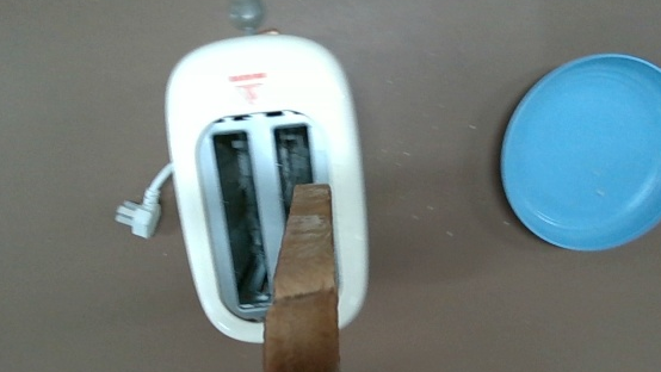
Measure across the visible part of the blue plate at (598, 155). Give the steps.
Physical size ≈ 19.6 cm
Opposite edges: (553, 242), (644, 61)
Apparent size = √((644 − 553)² + (242 − 61)²) = 203 px
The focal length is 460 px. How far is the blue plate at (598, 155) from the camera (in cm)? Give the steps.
Distance = focal length × physical size / apparent size = 460 × 19.6 / 203 = 44.4 cm
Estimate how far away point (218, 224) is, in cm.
32.5
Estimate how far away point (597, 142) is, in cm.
47.7
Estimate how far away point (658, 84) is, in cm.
45.3
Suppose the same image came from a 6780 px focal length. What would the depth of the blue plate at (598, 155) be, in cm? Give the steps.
Distance = focal length × physical size / apparent size = 6780 × 19.6 / 203 = 654.6 cm
